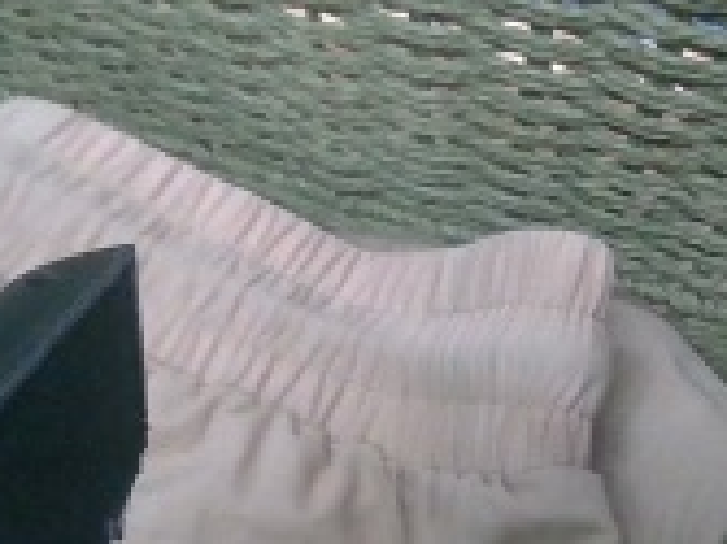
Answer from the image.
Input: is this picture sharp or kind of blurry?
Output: it's fairly blurry and low-res, with the fine details looking soft.
Input: Can you tell how far pixel <254, 476> is from the camera? Answer in cm. Digits only.
Output: 20
Input: Which is closer: the shorts at <346, 507>, pixel <685, 467>?
Output: pixel <685, 467>
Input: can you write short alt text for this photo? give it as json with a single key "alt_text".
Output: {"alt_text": "pale garment with a gathered elastic waistband lying on a green woven surface, with a dark gripper part at the left edge"}
Input: What's the depth to pixel <311, 132>? Answer in cm. Digits only.
Output: 26
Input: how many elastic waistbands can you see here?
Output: there's one gathered elastic waistband in view.
